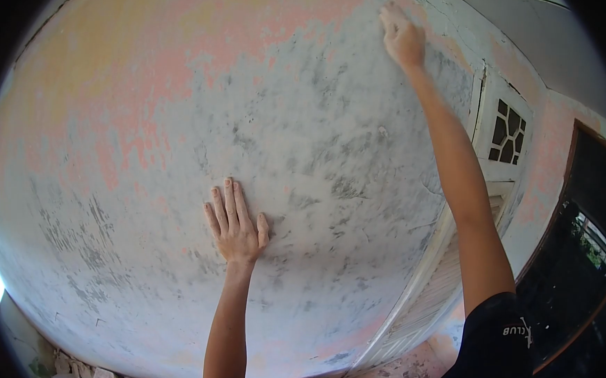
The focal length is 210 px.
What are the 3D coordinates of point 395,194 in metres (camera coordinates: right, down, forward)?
(0.218, 0.011, 0.470)

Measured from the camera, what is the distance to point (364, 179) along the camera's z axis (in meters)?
0.427

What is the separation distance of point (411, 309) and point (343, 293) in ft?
1.850

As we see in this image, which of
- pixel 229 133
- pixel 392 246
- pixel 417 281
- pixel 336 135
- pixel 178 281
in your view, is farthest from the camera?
pixel 417 281

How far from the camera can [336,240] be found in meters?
0.479

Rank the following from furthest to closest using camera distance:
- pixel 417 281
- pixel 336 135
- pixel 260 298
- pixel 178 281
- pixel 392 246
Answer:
1. pixel 417 281
2. pixel 392 246
3. pixel 260 298
4. pixel 178 281
5. pixel 336 135

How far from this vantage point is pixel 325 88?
0.328m

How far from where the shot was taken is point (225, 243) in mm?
374

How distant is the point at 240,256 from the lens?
38.1cm

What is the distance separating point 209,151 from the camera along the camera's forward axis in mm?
318

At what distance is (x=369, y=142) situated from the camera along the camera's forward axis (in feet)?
1.293

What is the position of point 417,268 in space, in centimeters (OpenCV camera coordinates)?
(42.0, 28.7, 66.2)

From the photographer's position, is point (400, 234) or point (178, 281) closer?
point (178, 281)

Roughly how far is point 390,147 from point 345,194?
139 mm

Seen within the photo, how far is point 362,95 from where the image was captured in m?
0.349

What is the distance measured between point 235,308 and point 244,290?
0.044 metres

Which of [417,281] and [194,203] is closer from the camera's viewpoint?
[194,203]

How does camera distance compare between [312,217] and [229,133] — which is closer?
[229,133]

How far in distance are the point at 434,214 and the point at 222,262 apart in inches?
23.38

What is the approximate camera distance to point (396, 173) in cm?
44.3

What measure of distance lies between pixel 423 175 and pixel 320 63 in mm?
362

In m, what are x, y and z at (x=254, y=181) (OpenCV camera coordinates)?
(-0.084, -0.013, 0.366)

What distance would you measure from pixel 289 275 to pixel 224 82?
0.439 metres
